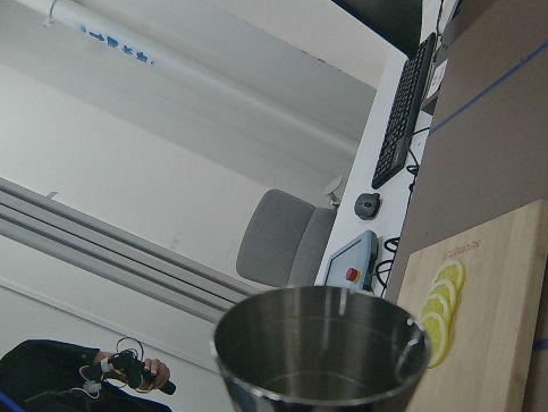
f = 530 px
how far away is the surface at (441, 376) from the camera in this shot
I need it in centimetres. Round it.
Roughly 53 centimeters.
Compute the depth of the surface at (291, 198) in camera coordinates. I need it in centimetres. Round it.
Estimated at 242 centimeters.
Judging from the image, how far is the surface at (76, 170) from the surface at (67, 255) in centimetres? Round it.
They're about 215 centimeters apart.
